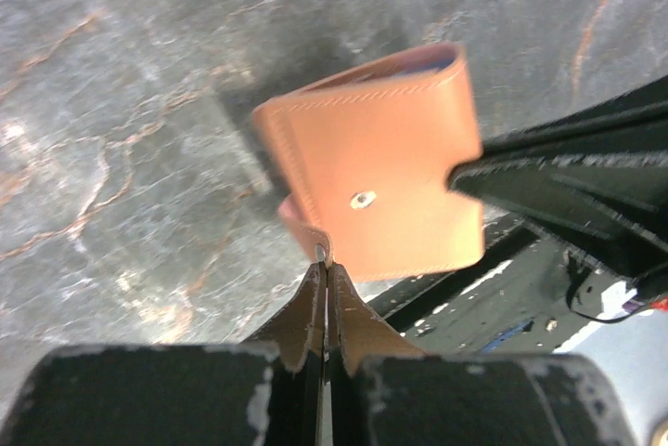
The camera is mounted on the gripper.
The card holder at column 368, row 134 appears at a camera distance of 14.3 centimeters.
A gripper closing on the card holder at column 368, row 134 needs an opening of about 7.5 centimeters.
